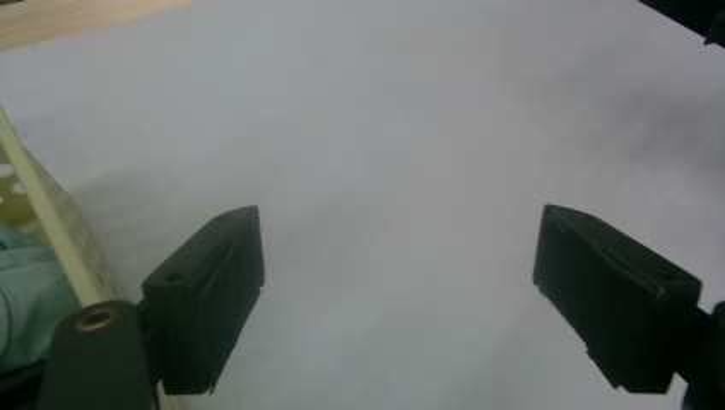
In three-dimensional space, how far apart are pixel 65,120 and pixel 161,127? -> 65 millimetres.
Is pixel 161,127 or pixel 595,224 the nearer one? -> Pixel 595,224.
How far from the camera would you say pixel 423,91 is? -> 327 millimetres.
